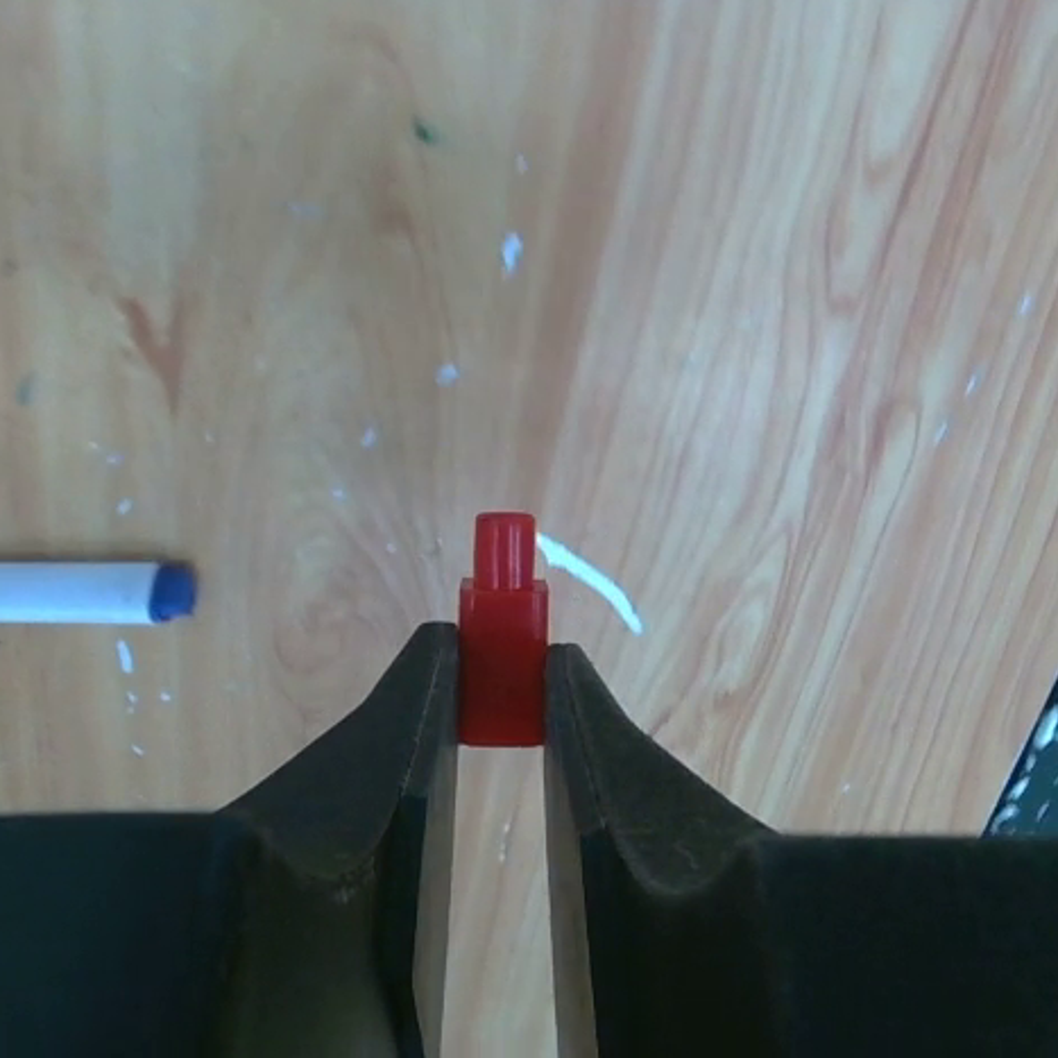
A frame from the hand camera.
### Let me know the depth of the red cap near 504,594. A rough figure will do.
The depth is 140 mm.

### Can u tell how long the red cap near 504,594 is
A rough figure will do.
Around 33 mm, longest side.

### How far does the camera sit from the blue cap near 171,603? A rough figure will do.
About 206 mm from the camera.

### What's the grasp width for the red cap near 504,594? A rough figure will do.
roughly 12 mm

